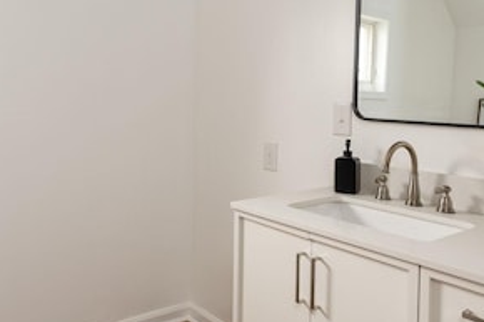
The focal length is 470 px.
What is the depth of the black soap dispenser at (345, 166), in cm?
175.3
